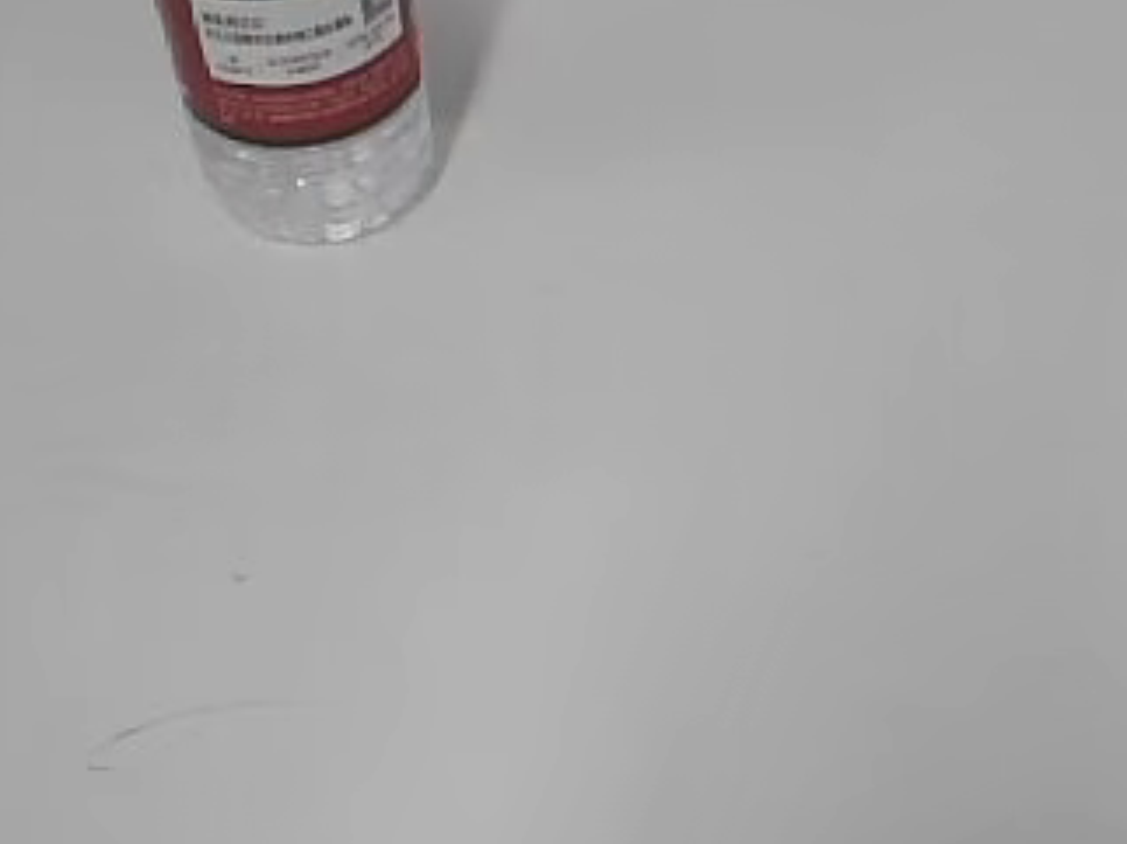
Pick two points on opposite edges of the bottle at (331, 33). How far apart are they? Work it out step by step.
Actual size ≈ 5.9 cm
Edge pixels: (174, 58), (416, 20)
Size in the image = √((416 - 174)² + (58 - 20)²) = 245 px
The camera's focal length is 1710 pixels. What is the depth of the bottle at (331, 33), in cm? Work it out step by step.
Distance = focal length · actual size / size in the image = 1710 · 5.9 / 245 = 41.2 cm
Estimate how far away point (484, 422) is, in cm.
41.4
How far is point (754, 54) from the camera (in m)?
0.495
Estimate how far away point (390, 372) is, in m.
0.424
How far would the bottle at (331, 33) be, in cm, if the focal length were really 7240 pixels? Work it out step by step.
Distance = focal length · actual size / size in the image = 7240 · 5.9 / 245 = 174.4 cm
